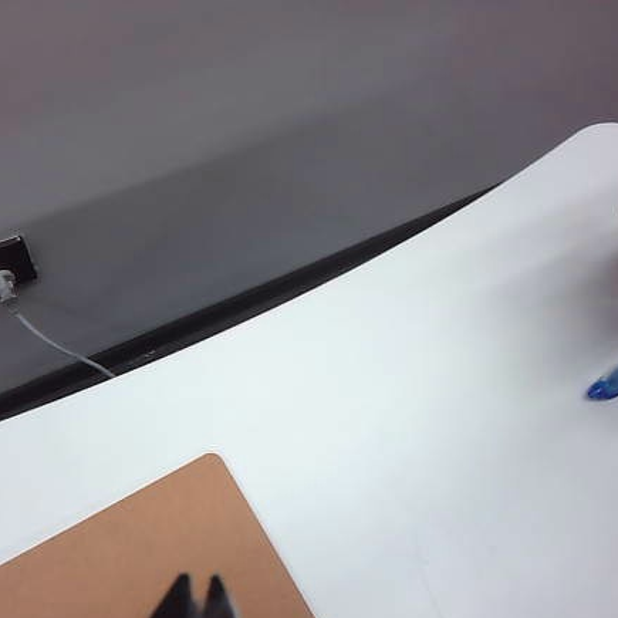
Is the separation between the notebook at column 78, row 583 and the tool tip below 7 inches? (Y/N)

N

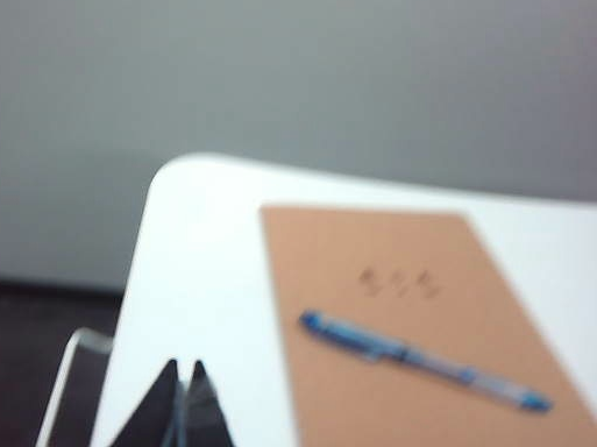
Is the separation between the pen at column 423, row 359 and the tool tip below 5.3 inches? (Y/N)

N

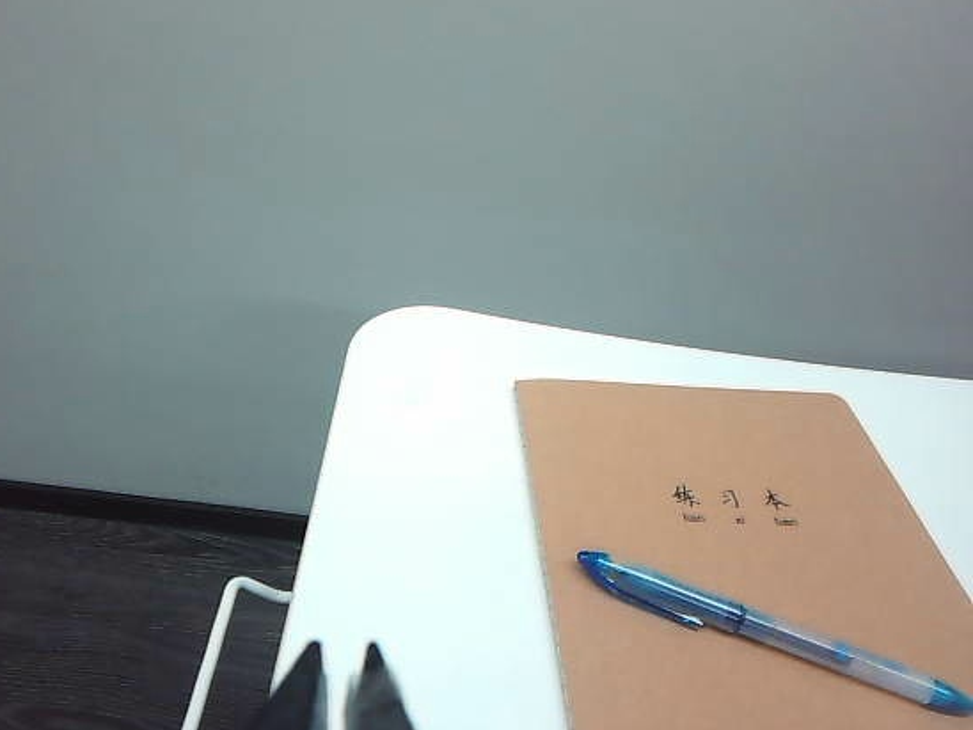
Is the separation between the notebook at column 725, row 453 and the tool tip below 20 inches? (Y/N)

Y

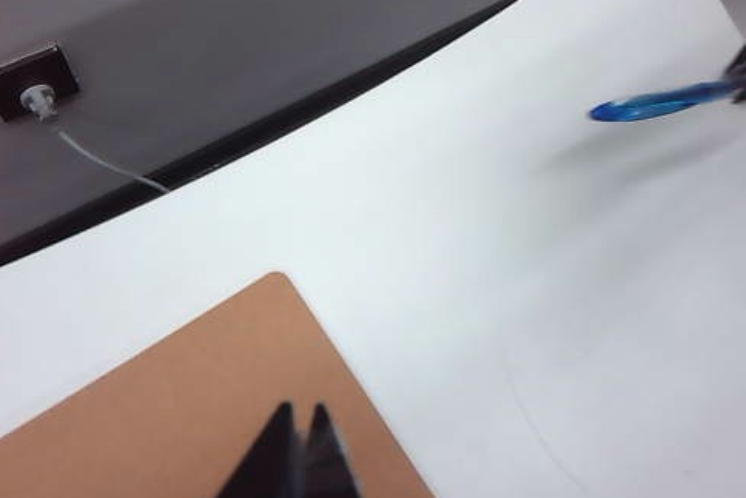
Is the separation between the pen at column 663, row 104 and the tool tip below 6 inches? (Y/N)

N

